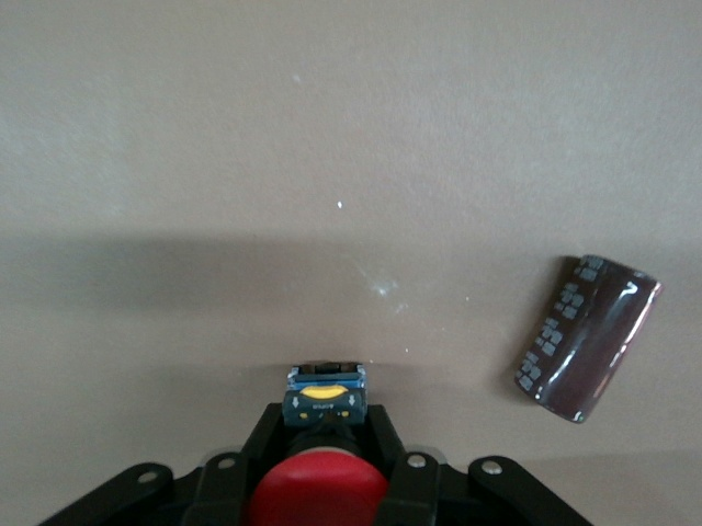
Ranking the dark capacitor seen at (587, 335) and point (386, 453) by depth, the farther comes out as the dark capacitor seen at (587, 335).
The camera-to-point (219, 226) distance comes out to 6.6 inches.
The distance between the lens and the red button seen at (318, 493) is 4.0 inches.
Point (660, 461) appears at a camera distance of 7.6 inches.
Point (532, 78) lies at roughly 6.5 inches from the camera.
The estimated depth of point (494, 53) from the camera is 6.4 inches.
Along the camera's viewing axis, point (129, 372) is 6.9 inches out.
